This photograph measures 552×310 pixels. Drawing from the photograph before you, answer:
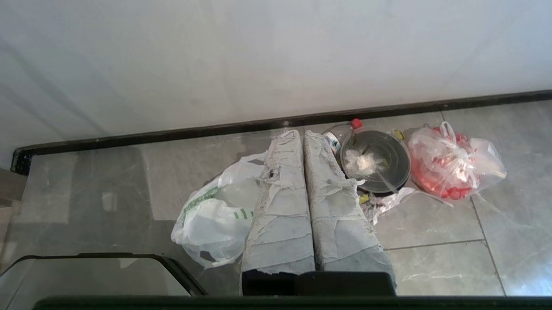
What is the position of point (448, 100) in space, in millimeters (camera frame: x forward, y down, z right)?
(790, -163, 489)

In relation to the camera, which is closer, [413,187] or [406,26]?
[406,26]

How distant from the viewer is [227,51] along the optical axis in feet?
1.708

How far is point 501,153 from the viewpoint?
0.770m

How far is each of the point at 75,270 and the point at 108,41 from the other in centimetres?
38.7

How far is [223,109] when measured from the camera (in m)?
0.712

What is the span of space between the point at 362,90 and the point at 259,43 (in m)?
0.309

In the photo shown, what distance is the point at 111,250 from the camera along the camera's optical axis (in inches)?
28.12

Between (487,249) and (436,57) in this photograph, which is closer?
(436,57)

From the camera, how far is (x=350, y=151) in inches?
28.12

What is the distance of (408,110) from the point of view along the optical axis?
2.664ft

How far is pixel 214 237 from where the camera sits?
56.1cm

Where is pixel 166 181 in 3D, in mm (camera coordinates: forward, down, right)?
(770, 67, -305)

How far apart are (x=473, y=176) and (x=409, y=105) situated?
0.255 meters

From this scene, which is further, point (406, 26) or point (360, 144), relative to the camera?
point (360, 144)

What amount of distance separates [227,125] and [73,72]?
37.0cm

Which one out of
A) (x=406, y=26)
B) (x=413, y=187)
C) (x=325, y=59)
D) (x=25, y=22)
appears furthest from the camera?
(x=413, y=187)

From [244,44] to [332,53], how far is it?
176 millimetres

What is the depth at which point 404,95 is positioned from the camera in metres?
0.742

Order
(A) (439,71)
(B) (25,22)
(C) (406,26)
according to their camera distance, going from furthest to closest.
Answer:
(A) (439,71) > (C) (406,26) > (B) (25,22)

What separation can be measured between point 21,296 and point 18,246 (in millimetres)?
374

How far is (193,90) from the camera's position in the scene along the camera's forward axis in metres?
0.626

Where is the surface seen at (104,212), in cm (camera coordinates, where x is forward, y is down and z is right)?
(74.3, 15.0, -46.1)
